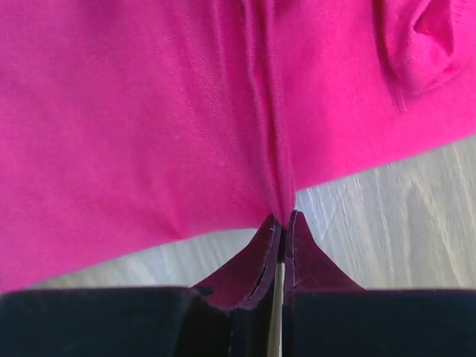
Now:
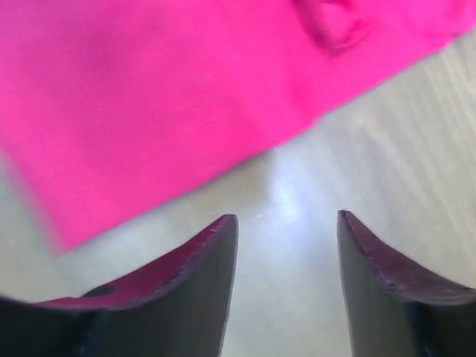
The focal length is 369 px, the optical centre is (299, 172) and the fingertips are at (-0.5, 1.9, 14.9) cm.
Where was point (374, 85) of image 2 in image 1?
[445, 142]
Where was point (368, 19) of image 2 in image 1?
[461, 60]
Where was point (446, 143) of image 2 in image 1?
out of view
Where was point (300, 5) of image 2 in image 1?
[382, 24]
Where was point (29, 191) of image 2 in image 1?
out of view
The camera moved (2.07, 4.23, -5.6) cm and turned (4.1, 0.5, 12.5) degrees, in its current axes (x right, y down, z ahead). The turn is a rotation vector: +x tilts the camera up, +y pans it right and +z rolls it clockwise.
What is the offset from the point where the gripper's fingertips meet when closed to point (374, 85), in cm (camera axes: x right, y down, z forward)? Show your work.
Match in image 1: (445, 142)
Lens distortion: small
With the camera's turn undone = (445, 142) rotated by (-4.1, -0.5, -12.5) degrees = (433, 138)
Disparity in x = 433 - 374 = 59 px
Pixels from centre = 433 - 299 = 134 px
Depth = (focal length * move right - pixels from centre * move ahead) / disparity = (369 * 2.07 - 134 * (-5.6)) / 59 = (763.83 - (-750.4)) / 59 = 1514.23 / 59 = 25.7 cm
Right of the camera = (x - centre x) * depth / focal length = (374 - 299) * 25.7 / 369 = 5.2 cm
Down from the camera = (y - centre y) * depth / focal length = (85 - 172) * 25.7 / 369 = -6.1 cm
Offset = (right, down, depth) - fingertips = (5.2, -6.1, 25.7) - (-0.5, 1.9, 14.9) = (5.7, -8.0, 10.8) cm
If I closed now, would that point be between the fingertips? no
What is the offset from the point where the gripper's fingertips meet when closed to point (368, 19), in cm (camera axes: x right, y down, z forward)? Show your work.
Match in image 1: (461, 60)
Lens distortion: small
With the camera's turn undone = (461, 60) rotated by (-4.1, -0.5, -12.5) degrees = (429, 57)
Disparity in x = 429 - 368 = 61 px
Pixels from centre = 429 - 299 = 130 px
Depth = (focal length * move right - pixels from centre * move ahead) / disparity = (369 * 2.07 - 130 * (-5.6)) / 61 = (763.83 - (-728)) / 61 = 1491.83 / 61 = 24.5 cm
Right of the camera = (x - centre x) * depth / focal length = (368 - 299) * 24.5 / 369 = 4.6 cm
Down from the camera = (y - centre y) * depth / focal length = (19 - 172) * 24.5 / 369 = -10.2 cm
Offset = (right, down, depth) - fingertips = (4.6, -10.2, 24.5) - (-0.5, 1.9, 14.9) = (5.1, -12.1, 9.6) cm
If I closed now, would that point be between the fingertips? no
